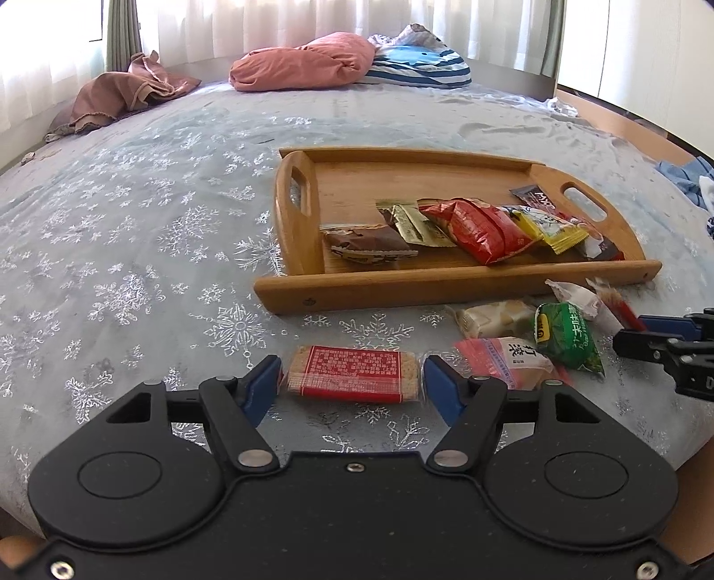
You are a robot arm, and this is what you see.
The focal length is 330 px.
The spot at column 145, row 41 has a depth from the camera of 111 centimeters.
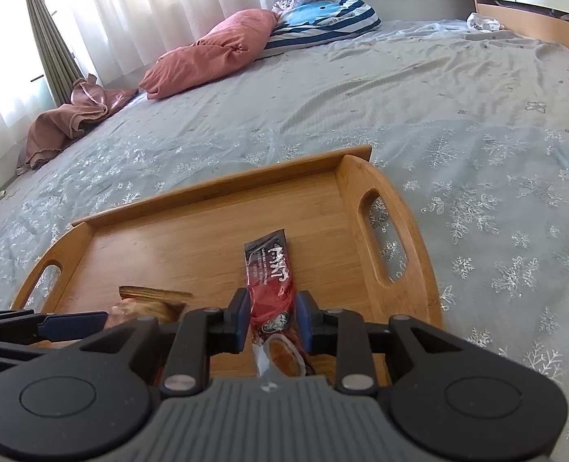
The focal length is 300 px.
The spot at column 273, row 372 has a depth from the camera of 13 centimeters.
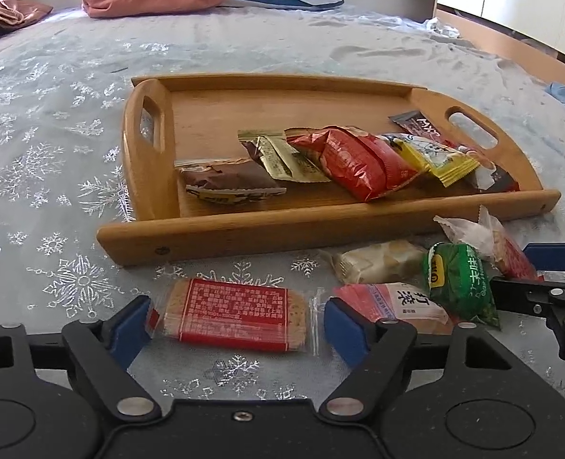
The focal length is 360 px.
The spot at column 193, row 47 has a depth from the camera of 51 centimeters.
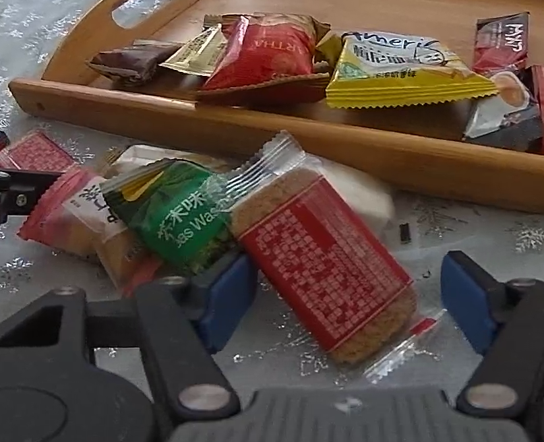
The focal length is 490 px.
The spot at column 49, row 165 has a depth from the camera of 23 centimeters.
